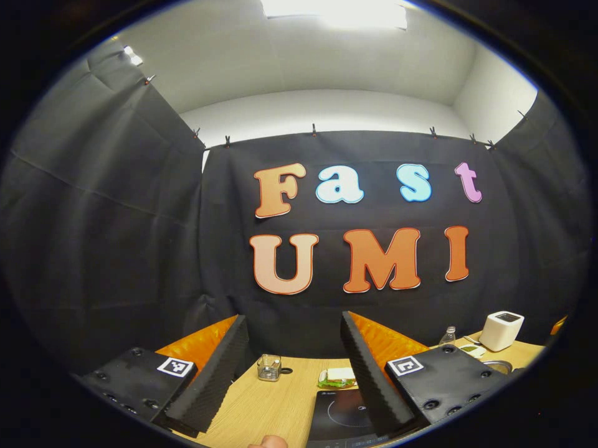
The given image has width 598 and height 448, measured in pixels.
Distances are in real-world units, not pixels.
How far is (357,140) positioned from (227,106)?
2.666 metres

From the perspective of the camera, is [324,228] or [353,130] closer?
[324,228]

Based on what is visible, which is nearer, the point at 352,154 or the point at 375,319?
the point at 375,319

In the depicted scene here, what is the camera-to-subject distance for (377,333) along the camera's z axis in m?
0.102

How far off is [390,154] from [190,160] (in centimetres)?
115.9

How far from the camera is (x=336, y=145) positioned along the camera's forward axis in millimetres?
1119

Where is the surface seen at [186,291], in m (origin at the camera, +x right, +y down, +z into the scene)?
(-0.487, 0.335, 0.722)

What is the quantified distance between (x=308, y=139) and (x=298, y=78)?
2.017 metres

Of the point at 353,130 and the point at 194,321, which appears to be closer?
the point at 194,321

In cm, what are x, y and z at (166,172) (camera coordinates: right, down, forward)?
(-59.9, -27.4, 73.5)

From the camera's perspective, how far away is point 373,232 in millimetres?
869

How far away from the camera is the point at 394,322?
2.439ft

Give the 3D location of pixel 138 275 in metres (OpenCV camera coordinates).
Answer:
(-0.527, 0.195, 0.478)

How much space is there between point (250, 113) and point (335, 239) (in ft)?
8.514

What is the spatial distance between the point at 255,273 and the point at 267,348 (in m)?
0.456

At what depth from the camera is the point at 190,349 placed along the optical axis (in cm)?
7.8

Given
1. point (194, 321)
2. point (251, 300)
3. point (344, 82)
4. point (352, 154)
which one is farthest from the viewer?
point (344, 82)

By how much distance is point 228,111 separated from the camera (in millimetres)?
2534

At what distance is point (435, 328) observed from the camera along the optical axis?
688mm

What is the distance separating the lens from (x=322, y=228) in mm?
925

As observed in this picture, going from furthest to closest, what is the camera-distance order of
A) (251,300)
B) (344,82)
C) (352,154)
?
(344,82) > (352,154) > (251,300)

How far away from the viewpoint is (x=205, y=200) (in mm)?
1026

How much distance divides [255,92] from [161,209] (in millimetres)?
2946
